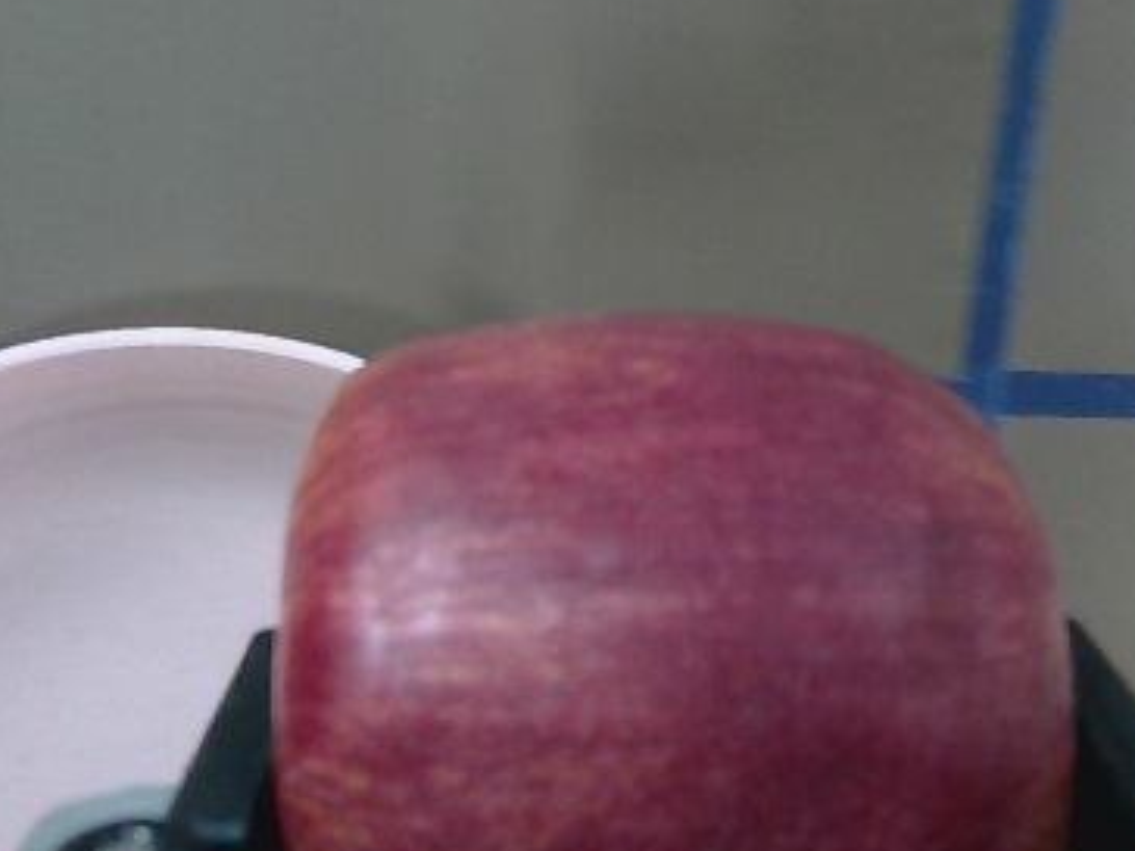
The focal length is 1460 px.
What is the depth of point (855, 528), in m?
0.12
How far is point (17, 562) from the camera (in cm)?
27.8
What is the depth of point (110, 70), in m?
0.27
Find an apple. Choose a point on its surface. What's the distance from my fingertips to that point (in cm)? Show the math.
Where the fingertips would meet: at (664, 697), depth ≈ 15.9 cm
Apple: at (675, 690), depth ≈ 11.3 cm
Forward = object depth - fingertip depth = 11.3 - 15.9 = -4.6 cm
Right of the fingertips ≈ -0.2 cm
Down from the fingertips ≈ -1.2 cm
Total distance = √(forward² + right² + down²) = √((-4.6)² + (-0.2)² + (-1.2)²) = 4.8 cm
